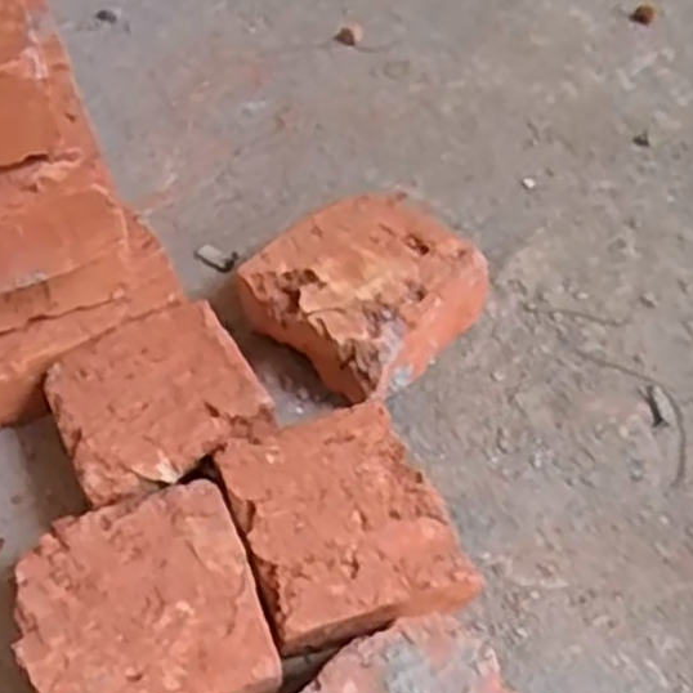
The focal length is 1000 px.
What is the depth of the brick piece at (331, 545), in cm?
48.7
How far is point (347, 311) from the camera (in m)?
0.55
